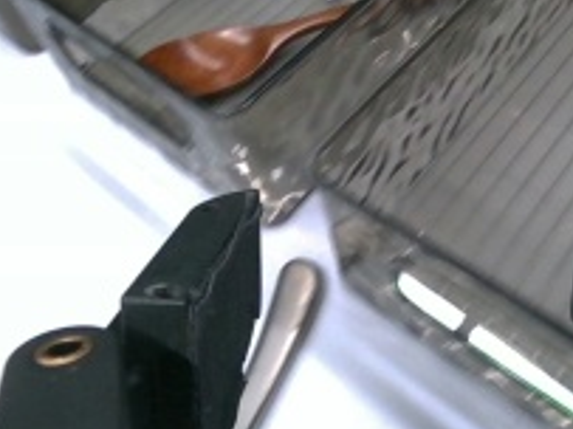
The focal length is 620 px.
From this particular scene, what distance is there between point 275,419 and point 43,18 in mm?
183

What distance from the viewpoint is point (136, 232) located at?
0.899ft

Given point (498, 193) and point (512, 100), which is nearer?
point (498, 193)

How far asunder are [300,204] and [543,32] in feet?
0.493

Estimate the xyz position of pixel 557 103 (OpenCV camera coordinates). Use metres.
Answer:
(0.125, -0.052, 0.269)

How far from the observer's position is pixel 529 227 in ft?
0.789

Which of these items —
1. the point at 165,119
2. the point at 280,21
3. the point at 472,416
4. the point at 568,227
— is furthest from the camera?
the point at 280,21

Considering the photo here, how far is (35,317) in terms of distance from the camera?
0.858ft

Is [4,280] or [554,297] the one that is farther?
[4,280]

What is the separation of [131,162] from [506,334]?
0.634 feet

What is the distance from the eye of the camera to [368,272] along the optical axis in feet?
0.693

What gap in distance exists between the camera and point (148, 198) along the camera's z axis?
0.282 meters

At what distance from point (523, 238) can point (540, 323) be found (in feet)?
0.320

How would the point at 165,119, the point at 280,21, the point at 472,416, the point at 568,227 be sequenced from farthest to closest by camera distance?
the point at 280,21 → the point at 165,119 → the point at 568,227 → the point at 472,416

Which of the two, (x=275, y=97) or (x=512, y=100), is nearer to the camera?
(x=275, y=97)

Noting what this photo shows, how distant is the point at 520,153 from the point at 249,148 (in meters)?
0.123

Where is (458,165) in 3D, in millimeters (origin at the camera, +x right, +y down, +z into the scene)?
(76, -22, 261)

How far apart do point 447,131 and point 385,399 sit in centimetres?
11.5

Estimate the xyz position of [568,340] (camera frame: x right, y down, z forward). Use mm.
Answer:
(67, 30, 140)

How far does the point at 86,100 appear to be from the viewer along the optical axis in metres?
0.321

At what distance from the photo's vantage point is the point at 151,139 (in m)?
0.287

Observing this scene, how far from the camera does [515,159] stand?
257 millimetres

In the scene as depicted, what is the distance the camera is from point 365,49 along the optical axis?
0.235 meters
